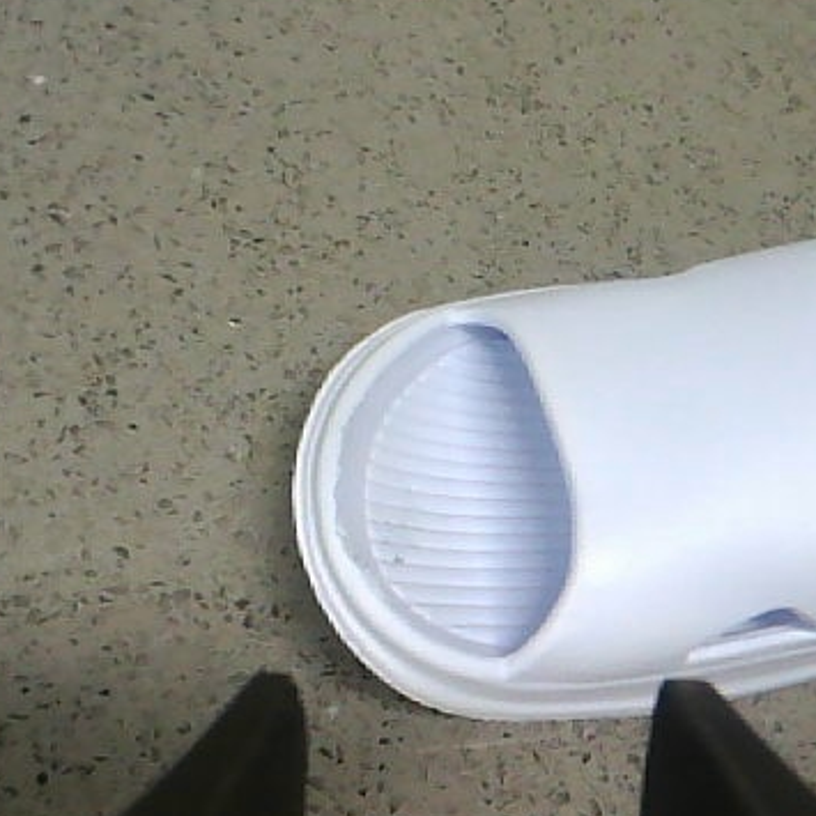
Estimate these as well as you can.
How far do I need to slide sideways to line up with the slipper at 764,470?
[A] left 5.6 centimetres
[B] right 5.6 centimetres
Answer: B
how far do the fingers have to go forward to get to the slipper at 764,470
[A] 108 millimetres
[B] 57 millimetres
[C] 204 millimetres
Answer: A
